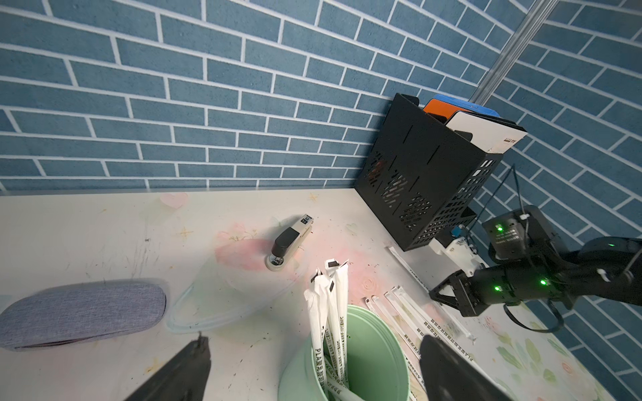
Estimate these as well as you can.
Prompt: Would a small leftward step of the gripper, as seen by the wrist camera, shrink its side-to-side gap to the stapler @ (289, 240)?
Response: yes

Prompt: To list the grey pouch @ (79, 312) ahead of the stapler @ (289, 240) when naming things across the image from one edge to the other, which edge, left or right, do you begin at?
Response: left

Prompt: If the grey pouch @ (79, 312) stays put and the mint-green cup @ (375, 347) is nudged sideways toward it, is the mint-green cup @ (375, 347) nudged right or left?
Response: left

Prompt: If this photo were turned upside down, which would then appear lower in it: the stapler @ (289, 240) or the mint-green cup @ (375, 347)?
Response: the stapler

